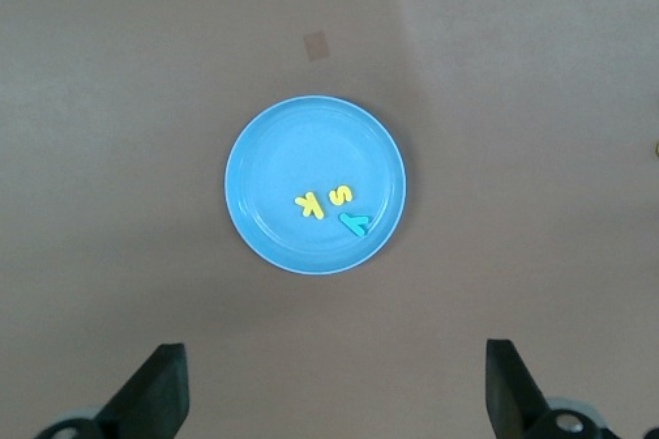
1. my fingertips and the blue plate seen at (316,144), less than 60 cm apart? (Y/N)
Y.
